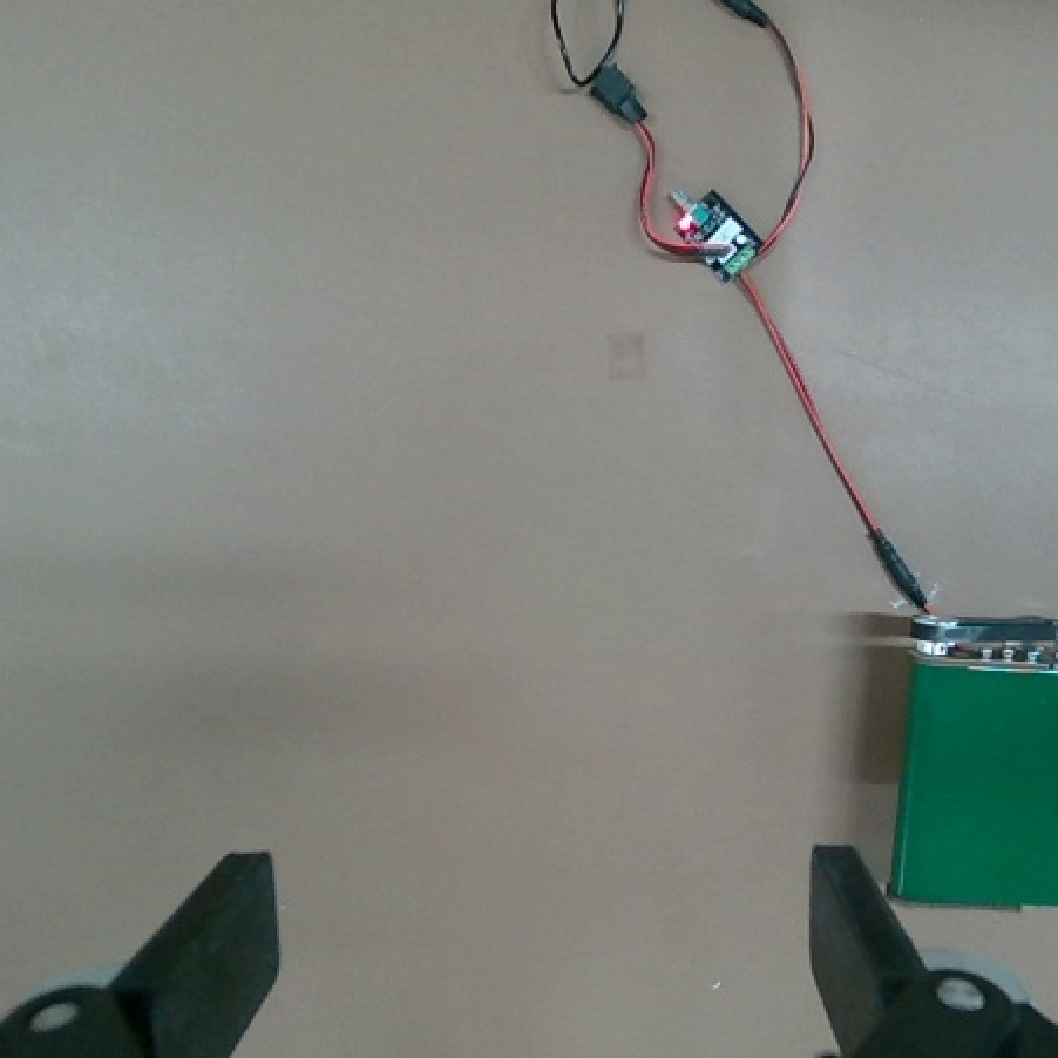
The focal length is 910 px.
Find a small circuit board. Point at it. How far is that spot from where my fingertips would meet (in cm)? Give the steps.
Where the fingertips would meet: pixel (548, 870), depth: about 16.4 cm
Small circuit board: pixel (709, 224), depth: about 57.6 cm
Ahead = object depth - fingertip depth = 57.6 - 16.4 = 41.2 cm
Right of the fingertips: about 7.6 cm
Down from the fingertips: about -25.4 cm
Total distance = sqrt(ahead^2 + right^2 + down^2) = sqrt(41.2^2 + 7.6^2 + (-25.4)^2) = 49.0 cm
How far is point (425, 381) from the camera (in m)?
0.588
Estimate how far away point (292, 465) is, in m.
0.590
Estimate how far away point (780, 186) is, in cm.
58.3
